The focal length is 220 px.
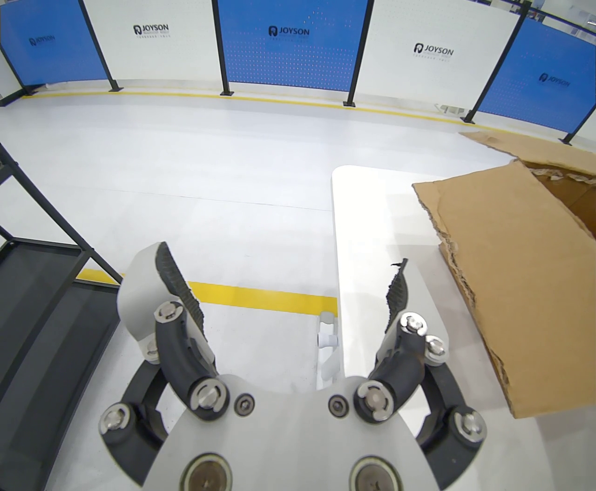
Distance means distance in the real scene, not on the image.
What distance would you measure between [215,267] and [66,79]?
3319 mm

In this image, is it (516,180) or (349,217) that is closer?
(516,180)

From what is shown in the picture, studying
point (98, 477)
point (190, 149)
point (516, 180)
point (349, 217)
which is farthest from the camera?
point (190, 149)

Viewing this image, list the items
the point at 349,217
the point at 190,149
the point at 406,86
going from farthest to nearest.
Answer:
the point at 406,86 > the point at 190,149 > the point at 349,217

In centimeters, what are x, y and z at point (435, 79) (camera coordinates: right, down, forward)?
(150.3, -176.1, 216.3)

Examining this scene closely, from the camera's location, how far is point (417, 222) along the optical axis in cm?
38.7

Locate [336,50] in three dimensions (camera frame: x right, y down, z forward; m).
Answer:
(0.459, -1.947, 2.077)

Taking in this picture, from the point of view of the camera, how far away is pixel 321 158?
1727mm

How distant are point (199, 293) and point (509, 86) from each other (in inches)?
139.02

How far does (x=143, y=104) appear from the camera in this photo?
7.078ft

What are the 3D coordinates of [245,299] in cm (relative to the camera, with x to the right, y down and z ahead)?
(-19.9, 22.4, 101.0)

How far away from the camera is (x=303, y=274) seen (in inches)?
43.57

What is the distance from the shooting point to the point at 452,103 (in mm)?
2310

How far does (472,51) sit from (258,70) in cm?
212.6

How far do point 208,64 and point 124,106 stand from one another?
96.2 centimetres

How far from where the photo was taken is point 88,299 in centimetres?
92.2

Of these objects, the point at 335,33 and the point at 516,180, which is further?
the point at 335,33

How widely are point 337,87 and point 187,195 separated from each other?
2033 mm

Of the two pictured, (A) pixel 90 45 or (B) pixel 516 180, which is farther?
(A) pixel 90 45

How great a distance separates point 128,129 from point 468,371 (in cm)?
255.6

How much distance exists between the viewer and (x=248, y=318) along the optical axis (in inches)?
37.91

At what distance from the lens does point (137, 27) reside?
2.001 meters

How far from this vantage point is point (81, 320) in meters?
0.868
